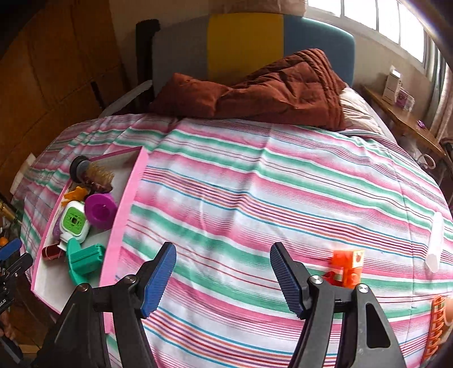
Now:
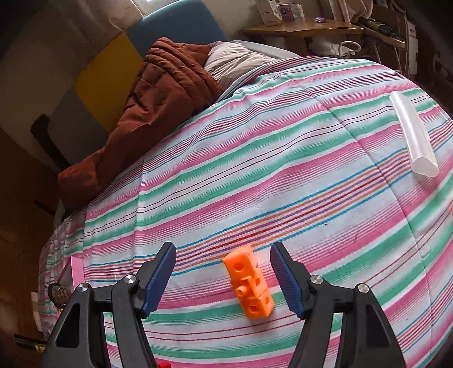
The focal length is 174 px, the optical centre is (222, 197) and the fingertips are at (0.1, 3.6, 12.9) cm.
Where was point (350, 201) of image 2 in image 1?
[394, 250]
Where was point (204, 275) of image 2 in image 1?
[310, 241]
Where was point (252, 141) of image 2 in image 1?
[360, 179]
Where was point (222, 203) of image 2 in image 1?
[335, 202]
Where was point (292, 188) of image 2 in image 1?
[374, 221]
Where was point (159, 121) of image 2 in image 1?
[301, 112]
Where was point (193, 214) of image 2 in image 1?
[313, 195]
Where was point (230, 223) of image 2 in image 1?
[338, 217]
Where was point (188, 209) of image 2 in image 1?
[310, 189]
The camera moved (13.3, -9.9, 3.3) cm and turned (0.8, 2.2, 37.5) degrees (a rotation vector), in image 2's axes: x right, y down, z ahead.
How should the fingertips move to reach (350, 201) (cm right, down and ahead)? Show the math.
In image 1: (394, 250)
Lens distortion: too large to triangulate
Estimated depth ≈ 13.8 cm
Right of the camera ≈ 12.6 cm
Down from the camera ≈ 0.4 cm
From the fingertips = (right, down, depth) - fingertips = (12.6, 0.4, 13.8) - (0.1, 3.6, 12.9) = (12.5, -3.2, 0.9) cm
Between the fingers? no
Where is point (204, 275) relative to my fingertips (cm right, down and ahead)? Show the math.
In image 1: (310, 241)
Lens distortion: too large to triangulate
Estimated depth ≈ 16.6 cm
Right of the camera ≈ -1.9 cm
Down from the camera ≈ 8.1 cm
From the fingertips = (right, down, depth) - fingertips = (-1.9, 8.1, 16.6) - (0.1, 3.6, 12.9) = (-2.0, 4.5, 3.7) cm
Between the fingers? no
